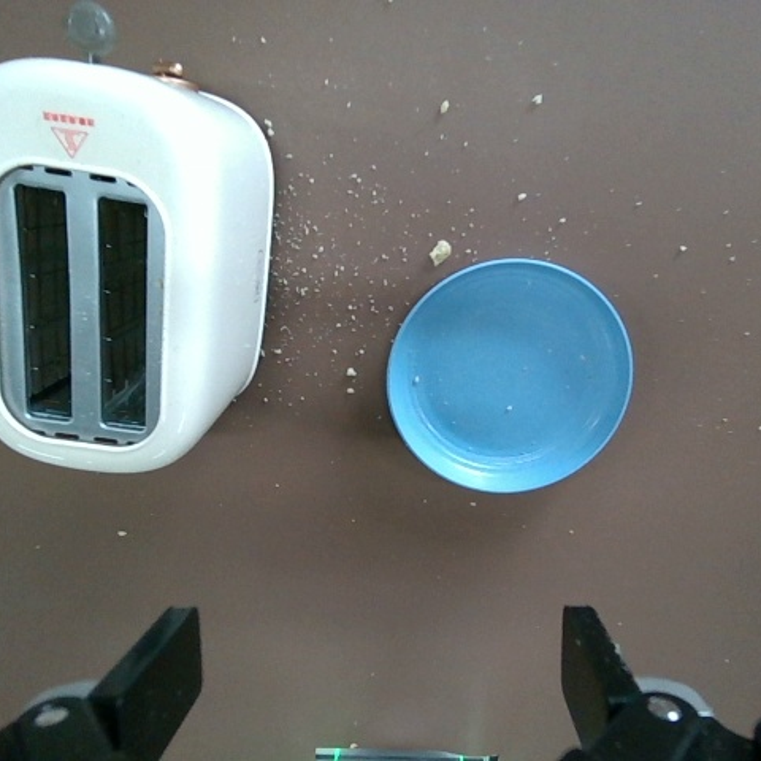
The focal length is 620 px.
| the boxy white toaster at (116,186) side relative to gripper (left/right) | left |
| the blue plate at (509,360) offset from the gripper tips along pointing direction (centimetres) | 34.6 |
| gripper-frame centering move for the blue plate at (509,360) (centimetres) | 8.1 right and 5.4 up |
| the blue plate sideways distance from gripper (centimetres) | 8.1 right |
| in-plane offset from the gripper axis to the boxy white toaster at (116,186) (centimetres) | 14.4 left and 15.0 up |
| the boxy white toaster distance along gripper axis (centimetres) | 15.6 |
